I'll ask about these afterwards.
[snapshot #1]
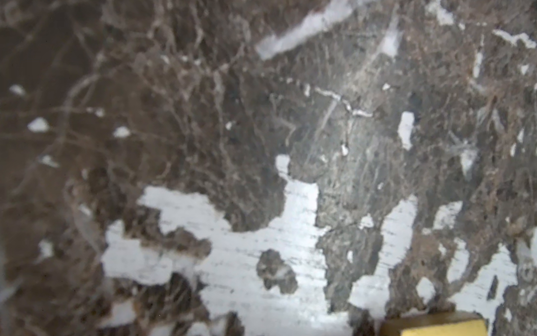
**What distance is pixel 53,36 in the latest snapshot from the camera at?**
7.5 cm

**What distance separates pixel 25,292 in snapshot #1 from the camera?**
7.5 cm

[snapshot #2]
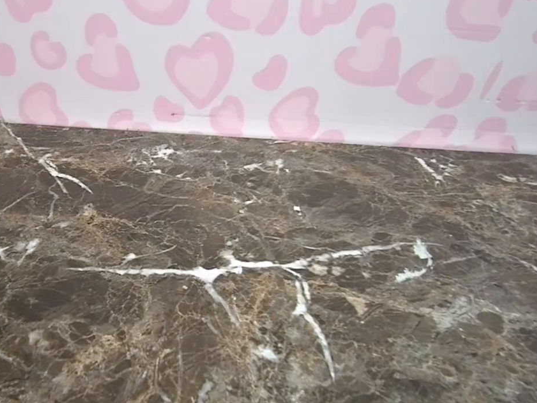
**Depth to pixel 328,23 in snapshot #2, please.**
43.7 cm

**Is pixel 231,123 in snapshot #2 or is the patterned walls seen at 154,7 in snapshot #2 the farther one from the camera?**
Pixel 231,123 in snapshot #2

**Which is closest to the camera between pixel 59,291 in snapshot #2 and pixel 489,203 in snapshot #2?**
Pixel 59,291 in snapshot #2

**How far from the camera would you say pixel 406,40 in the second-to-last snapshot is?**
10.1 cm

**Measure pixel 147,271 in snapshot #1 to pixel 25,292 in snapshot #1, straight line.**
2.3 cm

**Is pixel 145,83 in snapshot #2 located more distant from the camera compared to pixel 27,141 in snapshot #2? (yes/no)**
Yes

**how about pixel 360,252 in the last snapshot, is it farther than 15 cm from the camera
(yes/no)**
Yes

